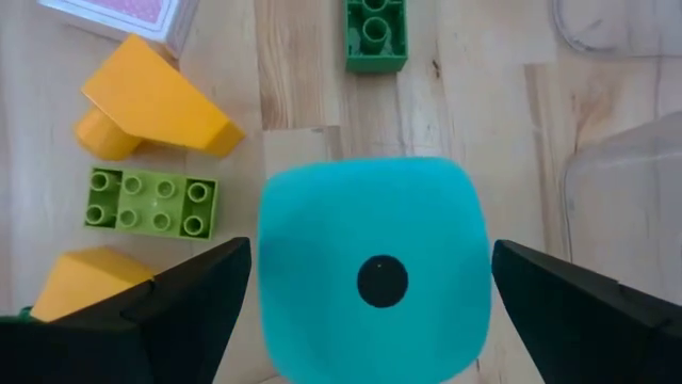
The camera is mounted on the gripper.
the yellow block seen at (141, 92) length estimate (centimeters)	6.3
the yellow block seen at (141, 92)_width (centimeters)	3.4
